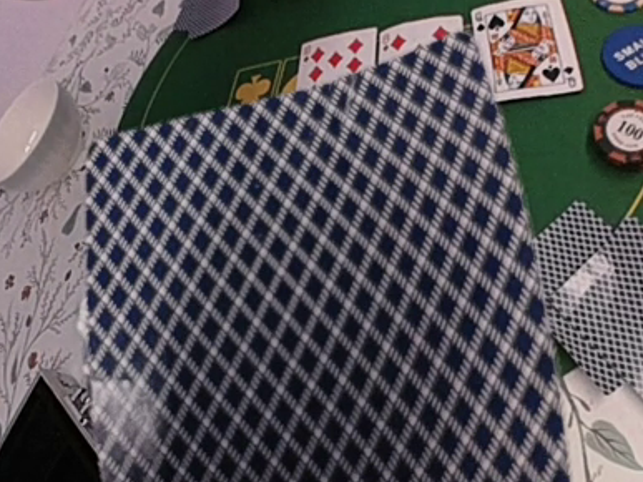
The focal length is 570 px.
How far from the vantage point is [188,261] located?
7.2 cm

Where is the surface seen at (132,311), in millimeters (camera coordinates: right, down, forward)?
(-25, 9, 72)

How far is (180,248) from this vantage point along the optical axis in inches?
2.85

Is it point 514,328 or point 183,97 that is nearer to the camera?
point 514,328

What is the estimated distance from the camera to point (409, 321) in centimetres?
6.3

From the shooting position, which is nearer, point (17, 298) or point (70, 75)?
point (17, 298)

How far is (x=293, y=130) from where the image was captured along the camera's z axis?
0.242 ft

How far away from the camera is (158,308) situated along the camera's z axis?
0.07 metres

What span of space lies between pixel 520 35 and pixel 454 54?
301 mm

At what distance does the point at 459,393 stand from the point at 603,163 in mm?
260

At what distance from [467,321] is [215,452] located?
34mm

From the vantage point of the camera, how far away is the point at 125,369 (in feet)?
0.23

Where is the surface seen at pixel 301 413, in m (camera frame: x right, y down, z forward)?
(-0.002, 0.020, 0.063)

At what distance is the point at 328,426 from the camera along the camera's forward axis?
0.204 feet

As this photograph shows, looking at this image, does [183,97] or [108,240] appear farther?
[183,97]

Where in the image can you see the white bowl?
(30, 135)

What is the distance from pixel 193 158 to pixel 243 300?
0.071 feet

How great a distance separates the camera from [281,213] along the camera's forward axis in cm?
7.0
